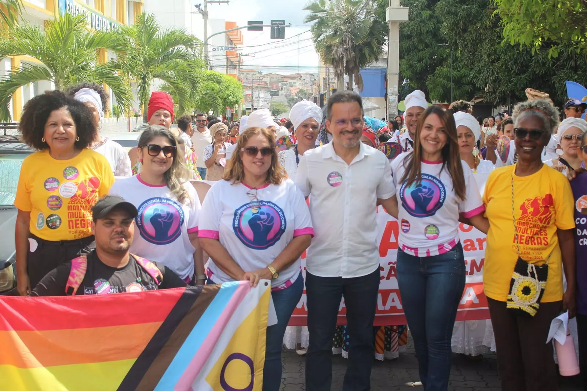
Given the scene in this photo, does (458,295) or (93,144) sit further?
(93,144)

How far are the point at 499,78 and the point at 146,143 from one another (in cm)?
2138

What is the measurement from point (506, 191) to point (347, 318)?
1346mm

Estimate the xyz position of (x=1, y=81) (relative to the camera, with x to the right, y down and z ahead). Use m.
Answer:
(-5.83, -2.28, 11.26)

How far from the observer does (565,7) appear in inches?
280

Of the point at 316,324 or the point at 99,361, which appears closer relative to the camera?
the point at 99,361

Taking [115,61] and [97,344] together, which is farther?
[115,61]

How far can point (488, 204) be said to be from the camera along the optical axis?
3660mm

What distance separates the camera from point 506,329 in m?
3.54

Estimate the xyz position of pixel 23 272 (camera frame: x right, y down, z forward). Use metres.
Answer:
(-1.77, 0.51, 3.71)

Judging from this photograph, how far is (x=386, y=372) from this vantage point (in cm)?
475

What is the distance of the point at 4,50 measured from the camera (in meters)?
11.1

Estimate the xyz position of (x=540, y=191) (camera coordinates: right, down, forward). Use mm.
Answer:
(1508, -26, 3436)

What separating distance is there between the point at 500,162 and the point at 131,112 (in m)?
11.6

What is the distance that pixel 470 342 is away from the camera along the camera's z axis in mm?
4836

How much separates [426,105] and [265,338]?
11.1 feet

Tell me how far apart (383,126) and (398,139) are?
112 inches

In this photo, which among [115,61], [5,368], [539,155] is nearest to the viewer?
[5,368]

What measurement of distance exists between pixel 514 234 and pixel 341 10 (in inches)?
1574

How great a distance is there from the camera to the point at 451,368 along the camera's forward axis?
4.75 meters

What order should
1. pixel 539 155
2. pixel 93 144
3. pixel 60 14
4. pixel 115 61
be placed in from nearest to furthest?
pixel 539 155
pixel 93 144
pixel 60 14
pixel 115 61

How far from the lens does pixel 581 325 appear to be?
11.6ft

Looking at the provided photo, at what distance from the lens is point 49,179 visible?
11.9 ft
